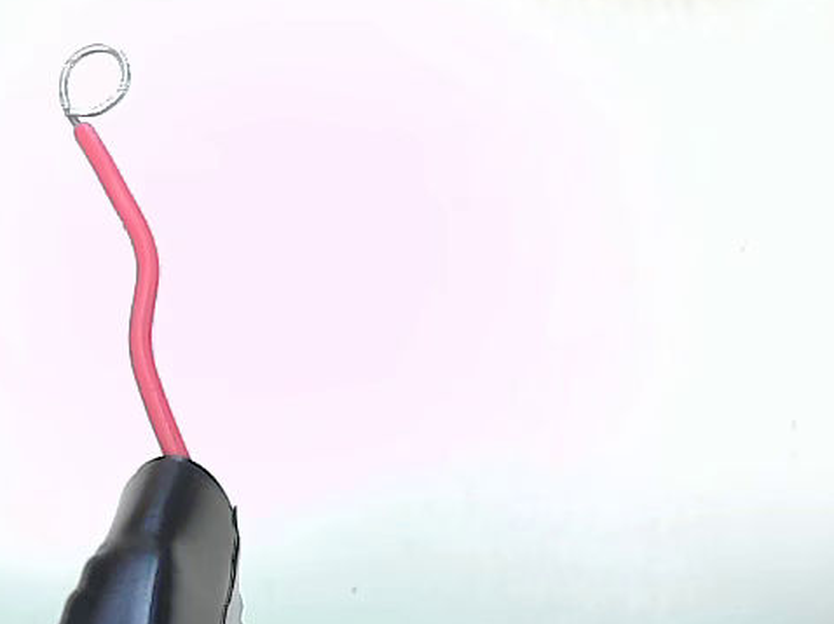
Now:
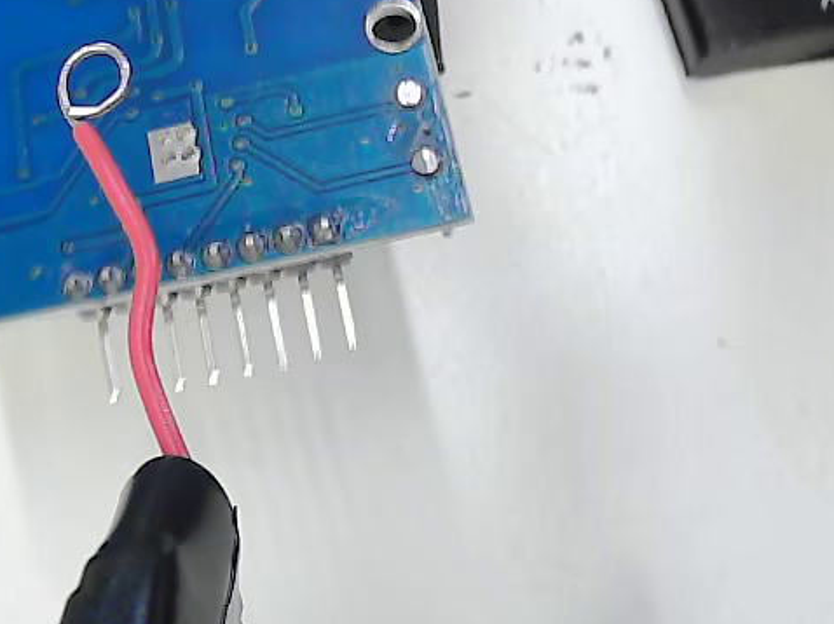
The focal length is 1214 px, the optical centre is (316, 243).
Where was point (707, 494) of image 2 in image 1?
out of view
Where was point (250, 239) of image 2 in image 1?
out of view
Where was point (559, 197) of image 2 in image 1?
out of view
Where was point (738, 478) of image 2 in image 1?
out of view
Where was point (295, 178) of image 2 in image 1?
out of view
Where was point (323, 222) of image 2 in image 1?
out of view
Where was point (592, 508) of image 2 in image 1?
out of view
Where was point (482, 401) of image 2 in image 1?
[796, 11]
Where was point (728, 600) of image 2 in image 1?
out of view
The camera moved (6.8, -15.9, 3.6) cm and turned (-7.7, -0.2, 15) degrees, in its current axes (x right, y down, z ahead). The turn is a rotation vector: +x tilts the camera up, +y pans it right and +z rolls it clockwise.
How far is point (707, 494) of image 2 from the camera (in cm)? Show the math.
Match in image 1: out of view, so can't triangulate
Depth ≈ 22.2 cm
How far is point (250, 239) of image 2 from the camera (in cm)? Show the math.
Match in image 1: out of view, so can't triangulate
Depth ≈ 16.5 cm
